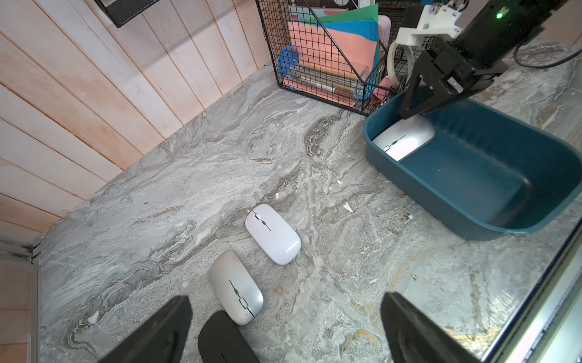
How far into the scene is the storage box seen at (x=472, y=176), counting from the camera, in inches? 12.6 in
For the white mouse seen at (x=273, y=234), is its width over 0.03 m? yes
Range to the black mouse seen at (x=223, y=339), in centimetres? 28.2 cm
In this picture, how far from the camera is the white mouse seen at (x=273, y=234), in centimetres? 33.0 cm
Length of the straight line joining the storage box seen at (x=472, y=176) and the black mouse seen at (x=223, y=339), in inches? 17.2 in
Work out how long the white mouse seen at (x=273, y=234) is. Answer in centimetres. 10.7 cm
